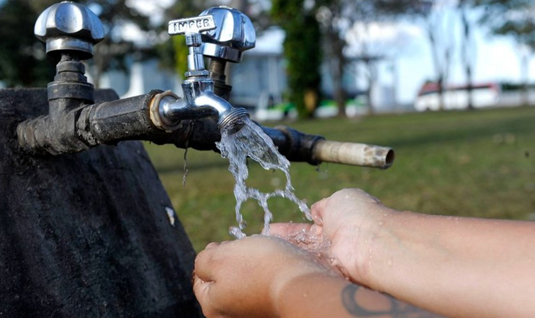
- Depth reading at the black metal pipe near (139, 129)? Roughly is fine. Don't use digits.
- One thousand twenty-seven millimetres
- Depth reading at point (26, 226)? Roughly is fine. Don't use digits.
- One thousand ninety-three millimetres
- Depth reading at the chrome faucet near (198, 80)? Roughly is fine. Don't use digits.
- Nine hundred eighty-eight millimetres
- Depth reading at point (460, 252)? Roughly is fine. Don't use digits.
- Nine hundred twenty-seven millimetres
- Depth reading at point (26, 125)? Roughly is fine. Don't use digits.
- One thousand one hundred twenty-five millimetres
- Depth reading at point (136, 126)? Roughly is fine. Don't use digits.
- One thousand twenty-six millimetres
- Next, the distance between the chrome faucet near (198, 80) and the black metal pipe near (139, 129). Roughly is fine. Don't use digits.
- Eighty-six millimetres
